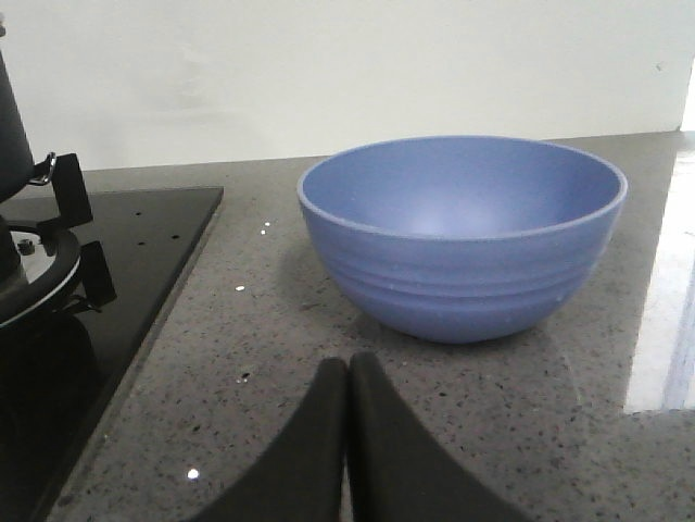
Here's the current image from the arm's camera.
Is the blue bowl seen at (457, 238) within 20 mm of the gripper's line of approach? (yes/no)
No
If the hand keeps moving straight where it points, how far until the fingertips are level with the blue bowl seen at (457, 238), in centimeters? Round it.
8 cm
